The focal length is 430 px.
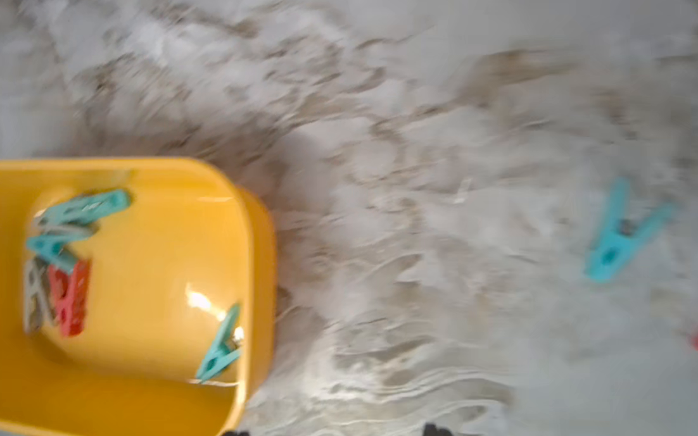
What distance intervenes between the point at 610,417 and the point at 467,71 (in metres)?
0.21

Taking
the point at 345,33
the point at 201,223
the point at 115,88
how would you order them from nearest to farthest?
the point at 345,33 < the point at 201,223 < the point at 115,88

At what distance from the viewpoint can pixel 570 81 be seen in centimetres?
25.7

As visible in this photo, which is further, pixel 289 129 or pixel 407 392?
pixel 289 129

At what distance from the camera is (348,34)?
0.950 feet

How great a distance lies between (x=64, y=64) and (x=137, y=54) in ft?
0.24

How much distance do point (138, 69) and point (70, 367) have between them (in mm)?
226

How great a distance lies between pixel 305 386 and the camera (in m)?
0.29

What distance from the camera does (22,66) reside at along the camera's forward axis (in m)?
0.36

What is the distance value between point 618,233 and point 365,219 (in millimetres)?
147

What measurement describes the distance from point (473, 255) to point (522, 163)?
6.1 cm

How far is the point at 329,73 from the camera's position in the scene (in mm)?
293

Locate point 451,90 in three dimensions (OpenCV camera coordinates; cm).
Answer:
(6.5, -7.6, 27.4)

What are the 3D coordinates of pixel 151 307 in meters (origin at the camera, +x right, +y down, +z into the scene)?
(-0.151, 0.063, 0.321)

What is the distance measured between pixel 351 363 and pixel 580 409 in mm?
137

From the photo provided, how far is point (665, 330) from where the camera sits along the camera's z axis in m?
0.24

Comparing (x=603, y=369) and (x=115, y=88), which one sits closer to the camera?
(x=603, y=369)

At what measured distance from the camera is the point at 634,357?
0.816 feet

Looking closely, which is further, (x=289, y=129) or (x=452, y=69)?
(x=289, y=129)

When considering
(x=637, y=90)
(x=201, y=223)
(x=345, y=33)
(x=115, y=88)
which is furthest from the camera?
(x=115, y=88)

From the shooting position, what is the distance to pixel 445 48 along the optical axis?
275 millimetres

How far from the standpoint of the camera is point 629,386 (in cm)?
24.9

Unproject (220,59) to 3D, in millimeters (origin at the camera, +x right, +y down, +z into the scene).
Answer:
(-96, -110, 313)
